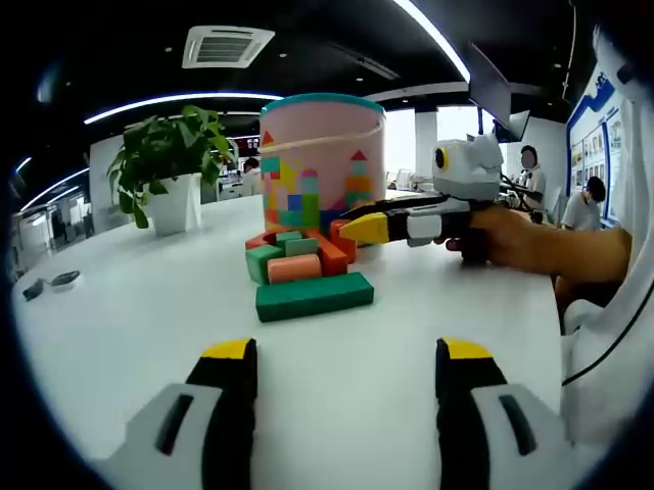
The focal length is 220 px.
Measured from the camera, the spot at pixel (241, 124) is 4406 millimetres away.
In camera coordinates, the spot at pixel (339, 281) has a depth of 177 millimetres.
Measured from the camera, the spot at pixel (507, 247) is 203 millimetres away.
